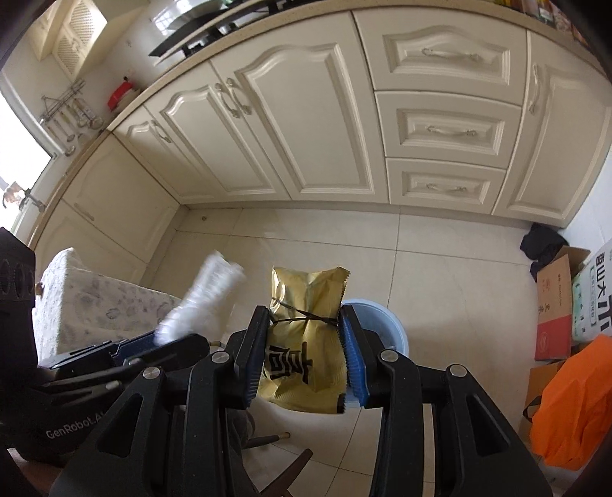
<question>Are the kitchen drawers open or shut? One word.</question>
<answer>Shut</answer>
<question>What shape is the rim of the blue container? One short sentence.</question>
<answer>The rim is round.</answer>
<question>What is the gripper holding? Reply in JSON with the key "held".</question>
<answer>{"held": "gold bag"}</answer>
<question>How far from the camera would you say the pale tiled floor @ (298, 249) is (mm)? A rough figure will do.</question>
<answer>906 mm</answer>
